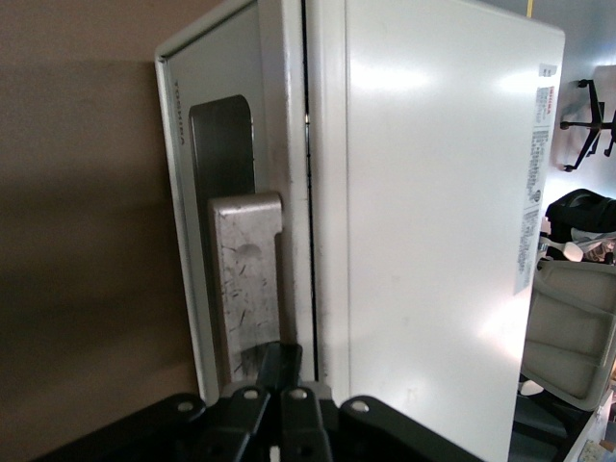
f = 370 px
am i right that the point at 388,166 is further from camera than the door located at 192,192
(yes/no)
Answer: No
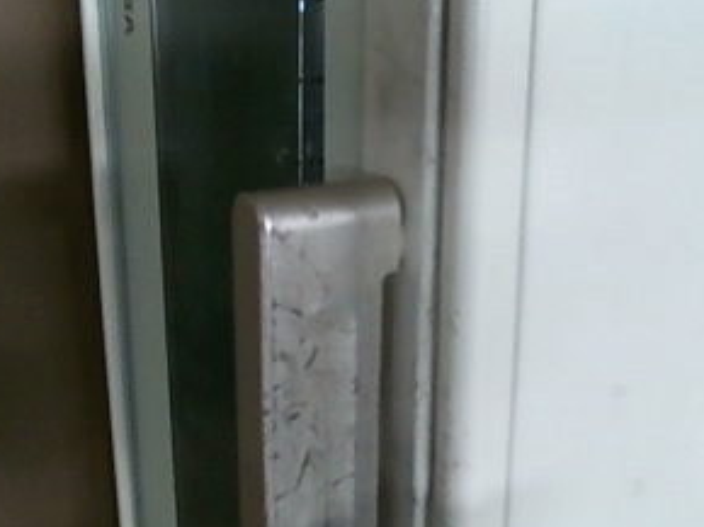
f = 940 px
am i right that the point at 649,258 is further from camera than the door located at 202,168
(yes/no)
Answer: No
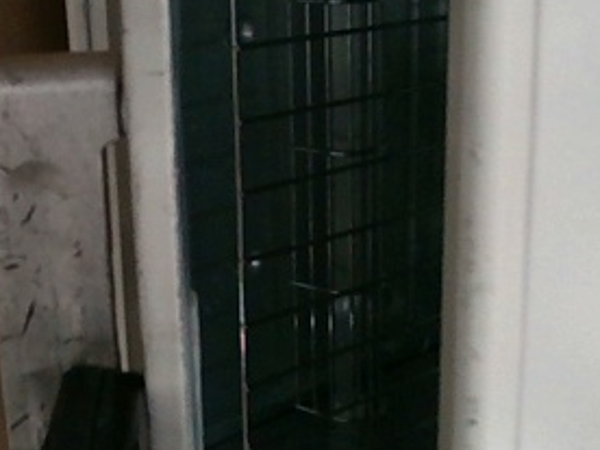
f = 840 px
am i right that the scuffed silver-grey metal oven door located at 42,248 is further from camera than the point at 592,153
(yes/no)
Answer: No
